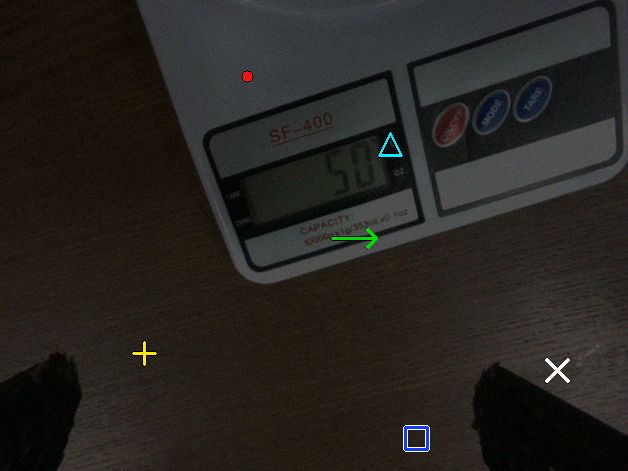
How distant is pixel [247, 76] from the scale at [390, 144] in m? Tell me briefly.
Looks like 0.055 m.

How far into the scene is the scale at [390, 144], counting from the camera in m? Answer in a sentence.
It's roughly 0.153 m from the lens.

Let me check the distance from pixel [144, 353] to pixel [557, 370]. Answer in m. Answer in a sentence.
My estimate is 0.184 m.

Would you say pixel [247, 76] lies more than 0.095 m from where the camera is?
Yep.

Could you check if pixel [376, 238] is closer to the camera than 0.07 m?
Nope.

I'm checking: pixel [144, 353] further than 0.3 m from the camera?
Nope.

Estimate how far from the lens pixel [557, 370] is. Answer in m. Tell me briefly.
Roughly 0.194 m from the viewpoint.

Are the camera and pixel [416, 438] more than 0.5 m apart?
Nope.

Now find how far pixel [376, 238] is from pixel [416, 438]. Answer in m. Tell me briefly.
Around 0.102 m, point to point.

